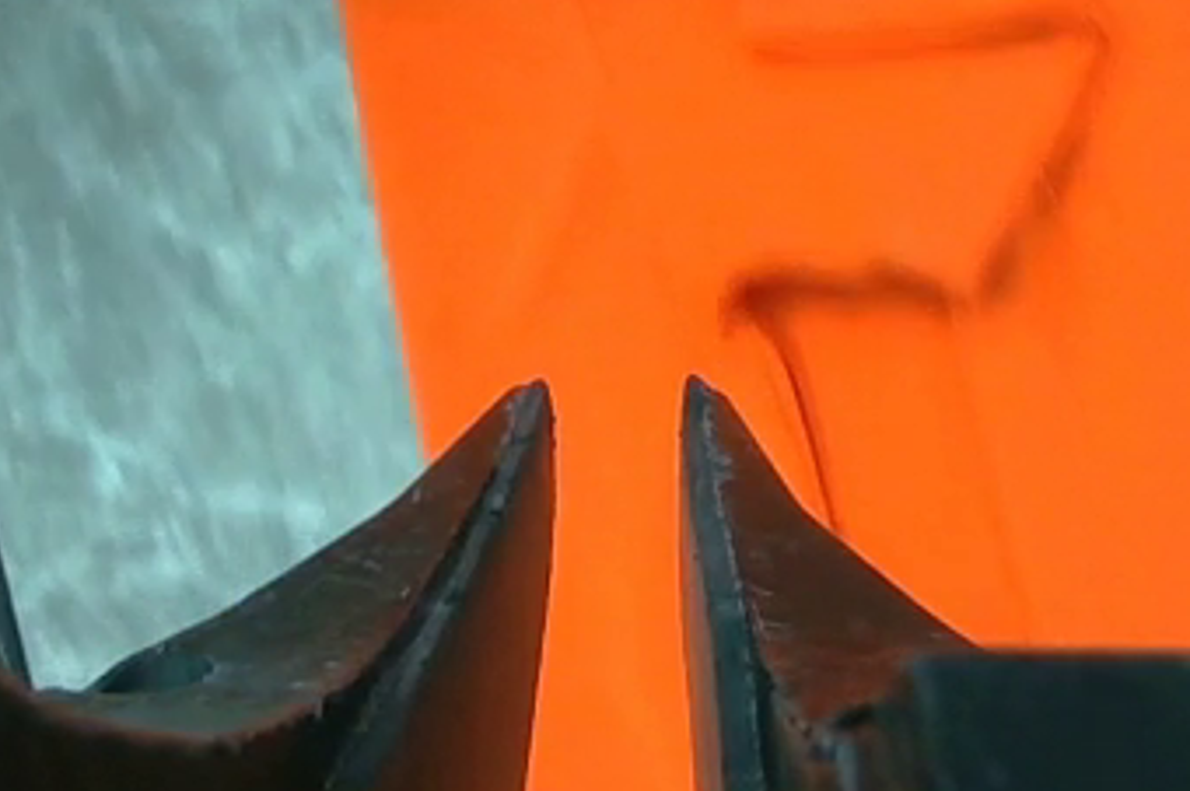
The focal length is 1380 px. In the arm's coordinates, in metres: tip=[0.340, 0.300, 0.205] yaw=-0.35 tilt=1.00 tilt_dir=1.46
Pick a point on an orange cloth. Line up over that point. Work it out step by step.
Orange cloth: pixel (817, 43)
Going straight down, the gripper lands at: (921, 391)
Error right in the image ≈ -0.022 m
Error up in the image ≈ 0.080 m
Image right, in the arm's axes = (cos(yaw), sin(yaw)) = (cos(-0.35), sin(-0.35)) = (0.939, -0.343)
Image up, in the arm's axes = (-sin(yaw), cos(yaw)) = (0.343, 0.939)
Move = error right * image right + error up * image up = -0.022 * (0.939, -0.343) + 0.080 * (0.343, 0.939) = (0.007, 0.083) m
Target = tip + move = (0.340, 0.300) + (0.007, 0.083) = (0.347, 0.383) m
Length of the move = sqrt(0.007^2 + 0.083^2) = 0.083 m
Already lined up (within 0.02 m)? 0.083 >= 0.02, so no
